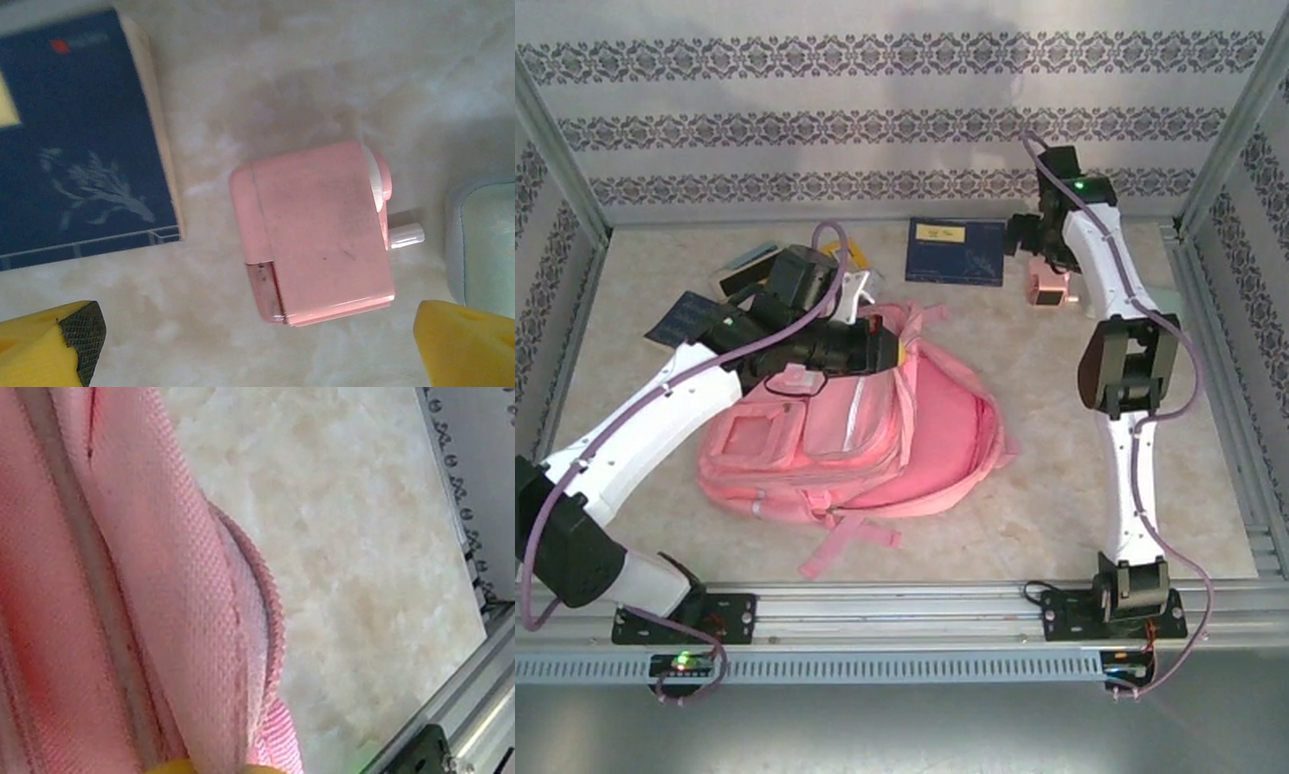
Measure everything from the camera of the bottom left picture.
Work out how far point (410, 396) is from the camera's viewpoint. 61.6cm.
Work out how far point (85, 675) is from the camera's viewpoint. 11.0cm.
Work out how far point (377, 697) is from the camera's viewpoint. 54.7cm.
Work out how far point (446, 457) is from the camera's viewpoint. 73.4cm.
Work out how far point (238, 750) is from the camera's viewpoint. 8.6cm.
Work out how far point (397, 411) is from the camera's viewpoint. 59.7cm.
